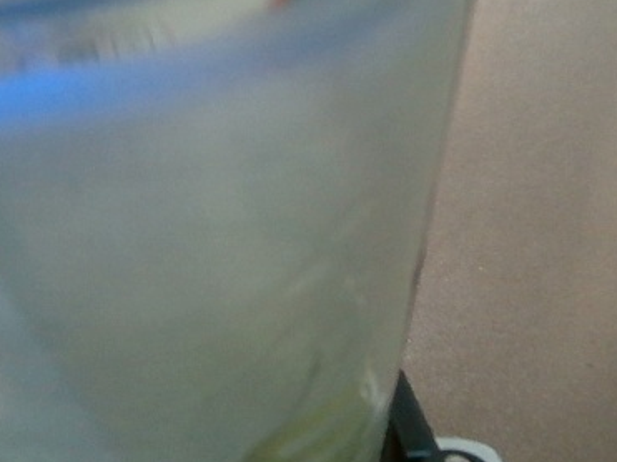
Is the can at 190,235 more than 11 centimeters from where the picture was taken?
No
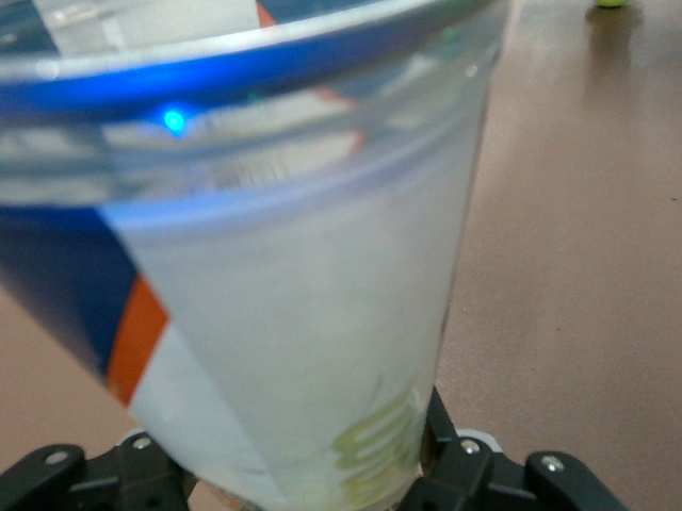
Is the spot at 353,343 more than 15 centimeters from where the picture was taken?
No
